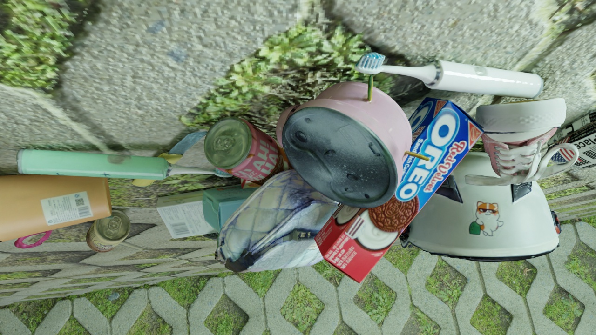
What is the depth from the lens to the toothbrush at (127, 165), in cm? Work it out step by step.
Opposite edges: (16, 161), (220, 170)
True size parallel to the image plane ~ 22.6 cm
Apparent size = sqrt((220 - 16)**2 + (170 - 161)**2) = 204 px
Focal length ~ 430 px
Distance from the camera = focal length * true size / apparent size = 430 * 22.6 / 204 = 47.6 cm
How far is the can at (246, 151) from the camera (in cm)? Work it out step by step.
Opposite edges: (213, 125), (283, 171)
True size parallel to the image plane ~ 9.7 cm
Apparent size = sqrt((283 - 213)**2 + (171 - 125)**2) = 84 px
Distance from the camera = focal length * true size / apparent size = 430 * 9.7 / 84 = 49.7 cm
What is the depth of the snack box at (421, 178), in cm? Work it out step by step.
Opposite edges: (459, 107), (333, 265)
True size parallel to the image plane ~ 21.7 cm
Apparent size = sqrt((459 - 333)**2 + (265 - 107)**2) = 202 px
Distance from the camera = focal length * true size / apparent size = 430 * 21.7 / 202 = 46.2 cm
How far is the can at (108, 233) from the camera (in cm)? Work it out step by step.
Opposite edges: (88, 246), (127, 216)
True size parallel to the image plane ~ 8.8 cm
Apparent size = sqrt((127 - 88)**2 + (246 - 216)**2) = 49 px
Distance from the camera = focal length * true size / apparent size = 430 * 8.8 / 49 = 77.2 cm
